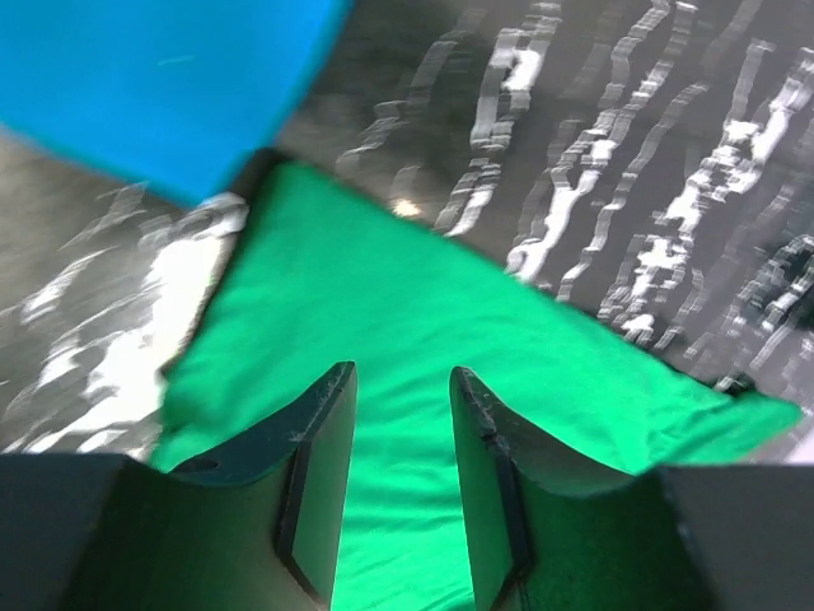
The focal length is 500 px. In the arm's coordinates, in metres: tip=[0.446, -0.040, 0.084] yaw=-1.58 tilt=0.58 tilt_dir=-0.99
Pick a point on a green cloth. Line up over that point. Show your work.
Green cloth: pixel (332, 280)
Where the gripper would land: (323, 277)
Gap right in the image ~ 0.003 m
Gap up in the image ~ -0.002 m
Image right, in the arm's axes = (cos(yaw), sin(yaw)) = (cos(-1.58), sin(-1.58)) = (-0.009, -1.000)
Image up, in the arm's axes = (-sin(yaw), cos(yaw)) = (1.000, -0.009)
Move = gap right * image right + gap up * image up = 0.003 * (-0.009, -1.000) + (-0.002) * (1.000, -0.009) = (-0.002, -0.003) m
New position = tip + move = (0.446, -0.040) + (-0.002, -0.003) = (0.444, -0.043) m
Length of the move = sqrt((-0.002)**2 + (-0.003)**2) = 0.004 m
Lined up to begin with (within 0.02 m)? 0.004 < 0.02, so yes
